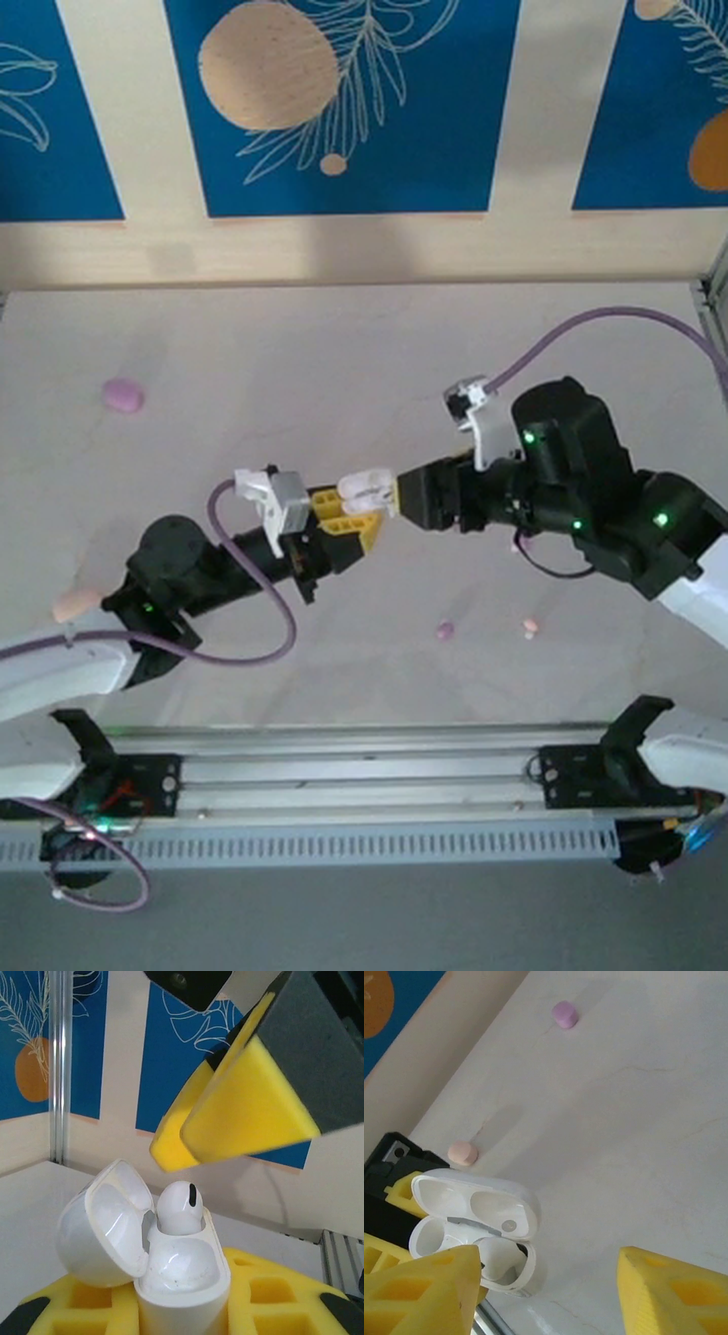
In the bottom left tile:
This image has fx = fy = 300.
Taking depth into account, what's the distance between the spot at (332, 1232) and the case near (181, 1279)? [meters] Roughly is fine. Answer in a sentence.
The direct distance between the spot at (332, 1232) and the case near (181, 1279) works out to 0.71 metres.
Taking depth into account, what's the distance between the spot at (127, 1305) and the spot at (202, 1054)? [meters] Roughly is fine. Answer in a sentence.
The direct distance between the spot at (127, 1305) and the spot at (202, 1054) works out to 0.66 metres.
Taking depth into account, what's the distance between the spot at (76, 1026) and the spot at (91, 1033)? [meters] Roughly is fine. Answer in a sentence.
The direct distance between the spot at (76, 1026) and the spot at (91, 1033) works out to 0.05 metres.
